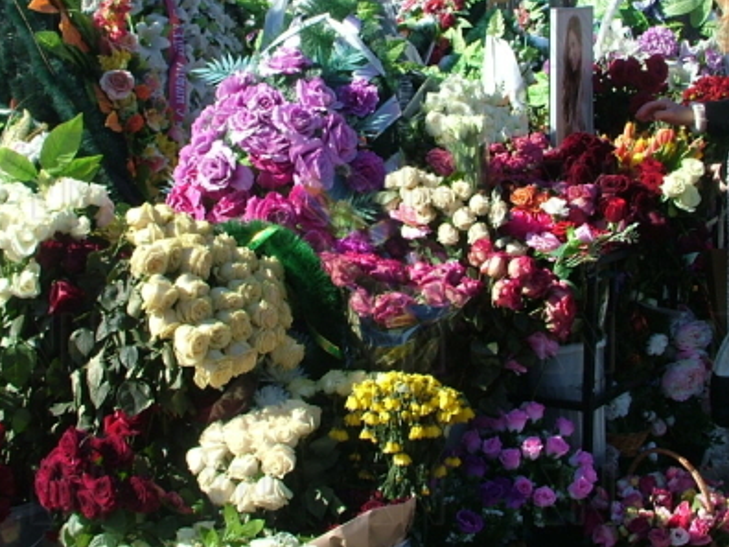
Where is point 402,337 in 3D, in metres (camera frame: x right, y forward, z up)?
(0.10, 3.45, -0.18)

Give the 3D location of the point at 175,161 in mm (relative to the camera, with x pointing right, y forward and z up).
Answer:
(-784, 5194, 468)

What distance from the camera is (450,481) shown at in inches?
145

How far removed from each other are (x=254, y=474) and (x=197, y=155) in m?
1.20

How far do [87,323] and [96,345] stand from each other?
0.10 metres

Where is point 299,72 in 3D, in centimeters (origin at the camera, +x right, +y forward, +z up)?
(-21, 406, 66)

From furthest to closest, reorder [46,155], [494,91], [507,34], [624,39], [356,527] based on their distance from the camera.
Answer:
[507,34]
[624,39]
[494,91]
[46,155]
[356,527]

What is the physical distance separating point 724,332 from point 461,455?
1.38 m

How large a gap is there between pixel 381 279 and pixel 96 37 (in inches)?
80.4

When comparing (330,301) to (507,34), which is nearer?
(330,301)

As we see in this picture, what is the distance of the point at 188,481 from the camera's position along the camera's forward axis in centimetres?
337

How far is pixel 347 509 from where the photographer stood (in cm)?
326

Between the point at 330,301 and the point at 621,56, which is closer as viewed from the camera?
the point at 330,301

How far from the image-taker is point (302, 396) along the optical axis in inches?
133

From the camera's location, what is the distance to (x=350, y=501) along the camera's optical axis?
3323mm

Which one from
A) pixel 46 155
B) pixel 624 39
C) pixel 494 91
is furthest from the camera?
pixel 624 39

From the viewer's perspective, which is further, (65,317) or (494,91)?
(494,91)

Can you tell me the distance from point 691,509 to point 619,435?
53 cm

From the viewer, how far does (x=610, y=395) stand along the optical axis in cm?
413

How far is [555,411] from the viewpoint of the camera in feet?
13.4

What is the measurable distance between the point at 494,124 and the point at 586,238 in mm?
669

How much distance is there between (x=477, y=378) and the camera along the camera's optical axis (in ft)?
12.5

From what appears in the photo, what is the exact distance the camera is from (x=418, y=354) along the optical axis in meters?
3.52
